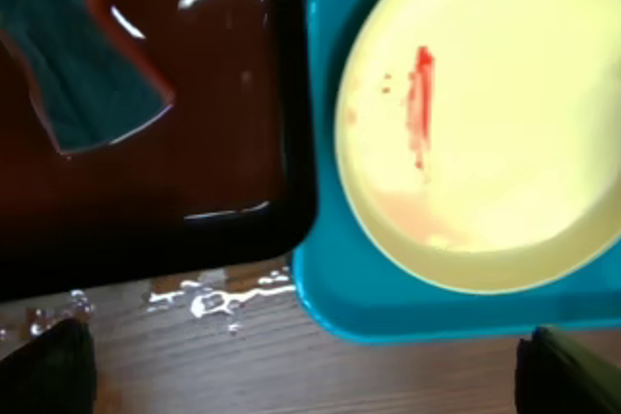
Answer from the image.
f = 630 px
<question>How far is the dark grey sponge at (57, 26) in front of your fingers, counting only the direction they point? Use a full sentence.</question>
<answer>The approach depth from the fingertips to the dark grey sponge at (57, 26) is about 16.1 cm.</answer>
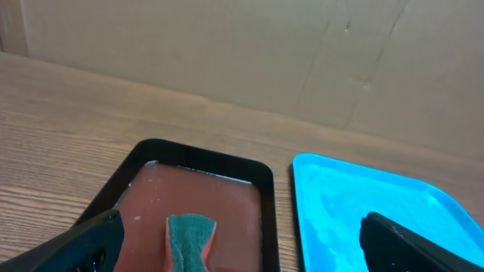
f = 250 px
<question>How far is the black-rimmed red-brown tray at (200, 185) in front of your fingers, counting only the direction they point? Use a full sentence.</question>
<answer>The approach depth from the fingertips to the black-rimmed red-brown tray at (200, 185) is about 20.1 cm.</answer>
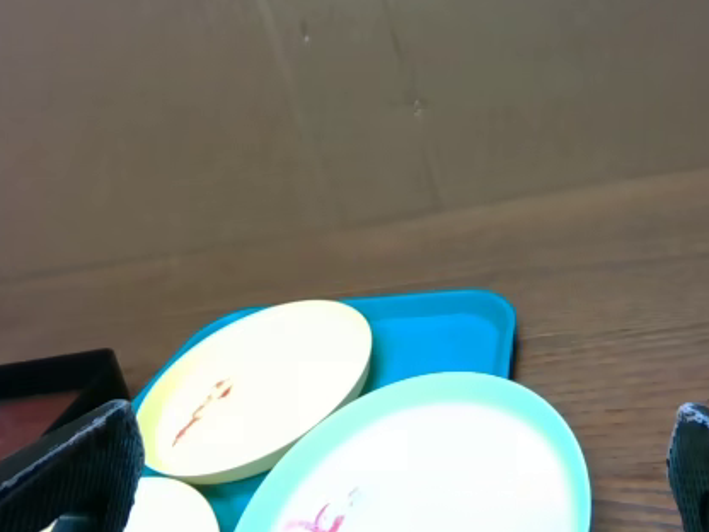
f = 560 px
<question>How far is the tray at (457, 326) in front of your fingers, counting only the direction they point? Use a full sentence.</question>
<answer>The approach depth from the fingertips to the tray at (457, 326) is about 28.5 cm.</answer>
